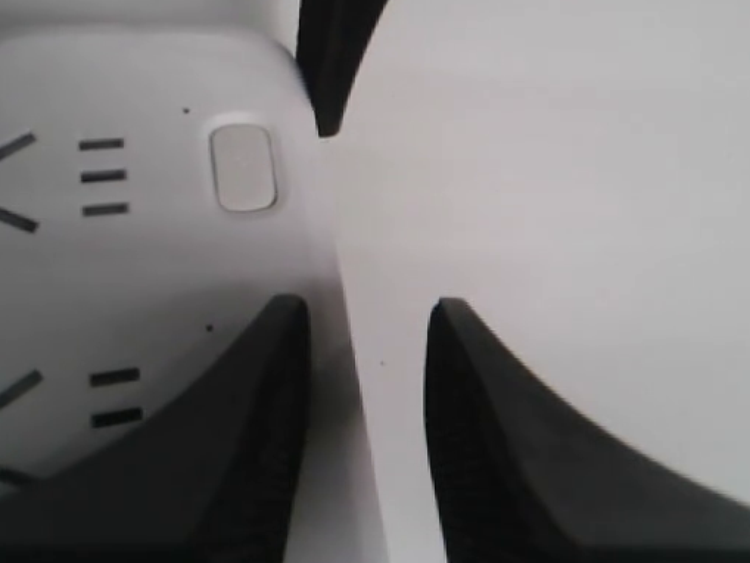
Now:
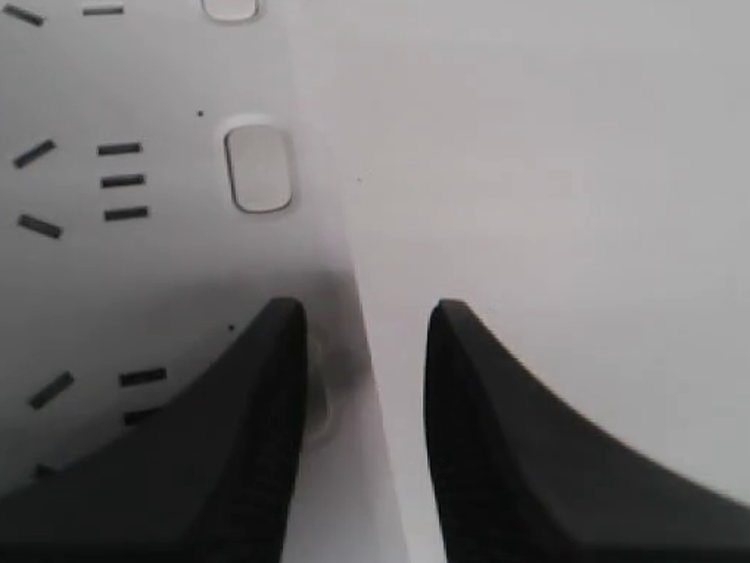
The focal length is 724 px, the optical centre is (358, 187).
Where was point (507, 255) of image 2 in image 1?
hidden
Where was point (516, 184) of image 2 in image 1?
[557, 362]
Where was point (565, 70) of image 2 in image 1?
[609, 225]
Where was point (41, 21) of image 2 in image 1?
[36, 226]
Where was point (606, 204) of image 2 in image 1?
[657, 382]
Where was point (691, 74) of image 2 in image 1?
[747, 227]
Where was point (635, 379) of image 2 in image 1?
out of view
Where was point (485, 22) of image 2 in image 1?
[522, 174]
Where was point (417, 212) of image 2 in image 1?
hidden
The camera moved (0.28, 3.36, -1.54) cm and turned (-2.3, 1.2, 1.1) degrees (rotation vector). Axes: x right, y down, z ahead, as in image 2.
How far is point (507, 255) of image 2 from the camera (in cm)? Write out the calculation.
Match in image 1: hidden, so can't triangulate
Depth by eye ≈ 18.2 cm
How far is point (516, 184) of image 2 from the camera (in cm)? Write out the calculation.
Match in image 1: (557, 362)
Lens distortion: small
With the camera's turn undone = (557, 362) rotated by (2.3, -1.2, -1.1) degrees = (542, 327)
Disparity in y = 327 - 184 = 143 px
Pixels from centre = 327 - 187 = 140 px
Depth = (focal length · move down - pixels from centre · move ahead) / disparity = (724 · 3.36 - 140 · (-1.54)) / 143 = (2432.64 - (-215.6)) / 143 = 2648.24 / 143 = 18.5 cm
